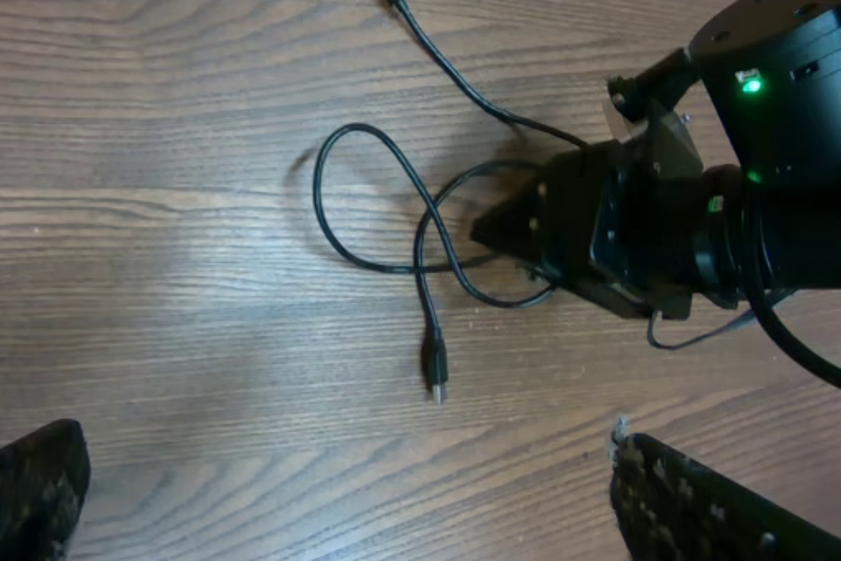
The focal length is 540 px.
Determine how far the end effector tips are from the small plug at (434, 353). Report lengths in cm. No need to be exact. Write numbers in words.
twenty-six centimetres
